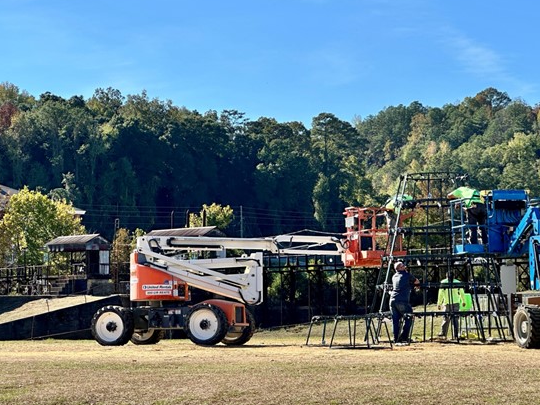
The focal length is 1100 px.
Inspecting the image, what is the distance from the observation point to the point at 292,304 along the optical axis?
55798 millimetres

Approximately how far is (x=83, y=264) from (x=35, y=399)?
4761 centimetres

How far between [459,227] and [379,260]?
540cm

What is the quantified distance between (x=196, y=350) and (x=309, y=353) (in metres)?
3.16

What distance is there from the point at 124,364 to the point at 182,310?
7932mm

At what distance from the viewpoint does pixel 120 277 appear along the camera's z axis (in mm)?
62958

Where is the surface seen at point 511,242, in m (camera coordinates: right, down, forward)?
(6.85, 1.13, 31.38)

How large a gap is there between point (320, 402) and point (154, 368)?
5858 millimetres

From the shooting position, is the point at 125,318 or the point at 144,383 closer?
the point at 144,383

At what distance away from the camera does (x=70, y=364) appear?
73.6 ft

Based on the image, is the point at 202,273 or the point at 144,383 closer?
the point at 144,383

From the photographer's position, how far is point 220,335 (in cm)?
2921

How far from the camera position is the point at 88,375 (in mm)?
20023

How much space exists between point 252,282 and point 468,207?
6.62 m

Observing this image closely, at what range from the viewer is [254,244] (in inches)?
1308

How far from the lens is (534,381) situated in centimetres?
1816

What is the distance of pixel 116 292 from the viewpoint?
57.3 meters

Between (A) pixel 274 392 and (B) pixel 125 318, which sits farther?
(B) pixel 125 318

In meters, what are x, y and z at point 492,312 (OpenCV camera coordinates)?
(6.16, 3.04, 30.62)

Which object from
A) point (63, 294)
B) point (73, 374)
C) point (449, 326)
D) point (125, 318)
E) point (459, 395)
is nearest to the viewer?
point (459, 395)

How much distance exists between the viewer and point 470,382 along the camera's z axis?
18010mm

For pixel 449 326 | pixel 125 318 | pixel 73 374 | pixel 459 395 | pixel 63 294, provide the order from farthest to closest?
pixel 63 294, pixel 449 326, pixel 125 318, pixel 73 374, pixel 459 395

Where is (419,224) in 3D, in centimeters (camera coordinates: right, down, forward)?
(989, 146, 7313)
